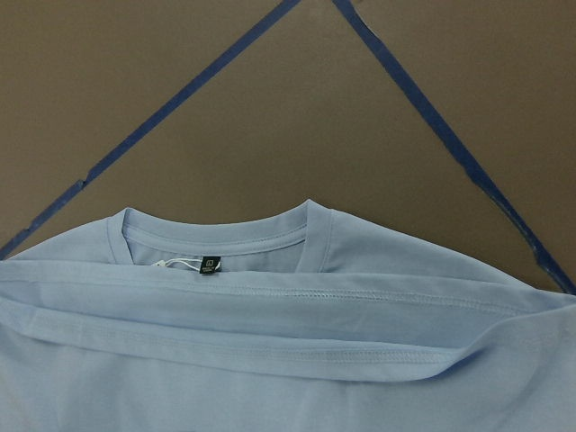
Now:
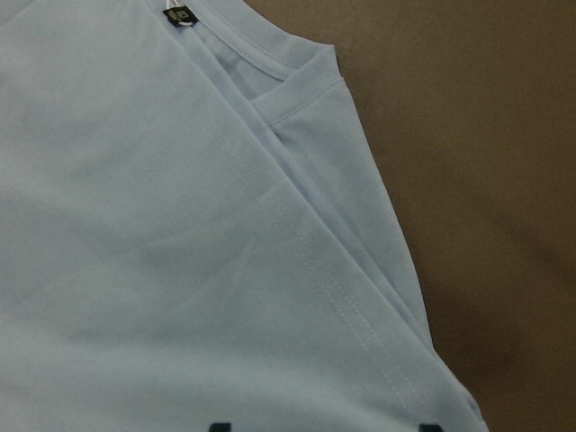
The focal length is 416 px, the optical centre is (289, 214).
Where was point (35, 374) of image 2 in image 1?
out of view
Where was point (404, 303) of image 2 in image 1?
out of view
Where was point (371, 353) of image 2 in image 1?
out of view
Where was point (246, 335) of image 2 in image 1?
out of view
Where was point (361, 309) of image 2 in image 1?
out of view
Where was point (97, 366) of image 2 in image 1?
out of view
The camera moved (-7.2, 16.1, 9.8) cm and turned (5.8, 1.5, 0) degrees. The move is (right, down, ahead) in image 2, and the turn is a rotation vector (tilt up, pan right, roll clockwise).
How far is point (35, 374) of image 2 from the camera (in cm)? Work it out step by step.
Same point in image 1: out of view, so can't triangulate
Estimated depth ≈ 23.4 cm
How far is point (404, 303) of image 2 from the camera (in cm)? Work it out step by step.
Same point in image 1: out of view, so can't triangulate
Estimated depth ≈ 18.6 cm
